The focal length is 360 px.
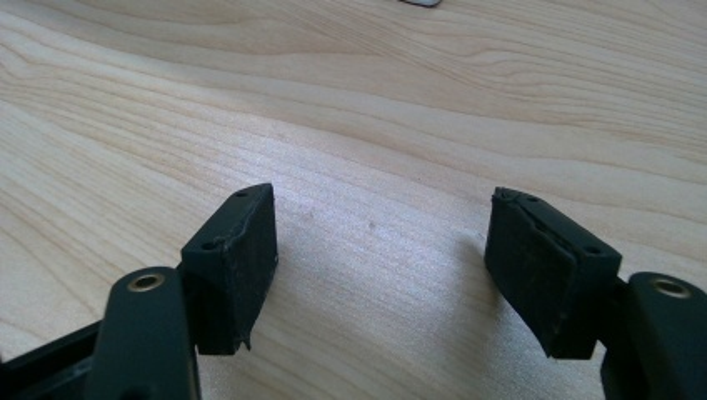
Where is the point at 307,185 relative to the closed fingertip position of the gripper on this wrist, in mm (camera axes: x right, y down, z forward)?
(-23, -11, 5)

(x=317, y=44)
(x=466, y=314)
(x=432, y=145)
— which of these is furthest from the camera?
(x=317, y=44)

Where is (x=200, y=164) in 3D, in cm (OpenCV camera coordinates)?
(-5.1, -1.2, 12.1)

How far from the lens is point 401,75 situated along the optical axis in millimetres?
143

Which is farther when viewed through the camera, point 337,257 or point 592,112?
point 592,112

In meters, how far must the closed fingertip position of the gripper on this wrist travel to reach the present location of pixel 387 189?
0.012

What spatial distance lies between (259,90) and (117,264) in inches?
3.00

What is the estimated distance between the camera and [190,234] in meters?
0.108

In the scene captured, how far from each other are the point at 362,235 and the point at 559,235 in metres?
0.055

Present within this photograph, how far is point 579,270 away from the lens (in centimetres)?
6.2

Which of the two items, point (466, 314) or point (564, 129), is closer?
point (466, 314)

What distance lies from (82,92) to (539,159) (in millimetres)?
169

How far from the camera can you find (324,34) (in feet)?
0.506

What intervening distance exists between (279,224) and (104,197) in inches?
2.24

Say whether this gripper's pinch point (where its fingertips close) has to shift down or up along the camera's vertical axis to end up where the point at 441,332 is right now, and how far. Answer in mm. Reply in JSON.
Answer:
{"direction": "down", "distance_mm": 29}

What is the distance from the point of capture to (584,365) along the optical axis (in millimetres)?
92

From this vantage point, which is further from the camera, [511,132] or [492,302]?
[511,132]

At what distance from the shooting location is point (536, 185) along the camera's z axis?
0.392 ft

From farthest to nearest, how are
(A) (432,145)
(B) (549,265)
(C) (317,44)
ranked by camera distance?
(C) (317,44)
(A) (432,145)
(B) (549,265)

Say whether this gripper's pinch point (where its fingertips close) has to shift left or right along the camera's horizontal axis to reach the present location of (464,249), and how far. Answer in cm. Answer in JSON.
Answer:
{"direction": "right", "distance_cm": 2.4}

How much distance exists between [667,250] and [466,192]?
0.204 ft

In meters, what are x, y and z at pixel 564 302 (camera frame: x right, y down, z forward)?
(0.038, 0.018, 0.065)

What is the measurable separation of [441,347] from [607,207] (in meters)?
0.073

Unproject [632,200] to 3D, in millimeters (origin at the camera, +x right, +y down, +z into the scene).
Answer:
(92, 0, 118)

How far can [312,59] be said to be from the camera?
0.147m

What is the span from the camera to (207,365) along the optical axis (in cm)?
9.1

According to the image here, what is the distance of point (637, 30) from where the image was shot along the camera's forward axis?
16.1cm
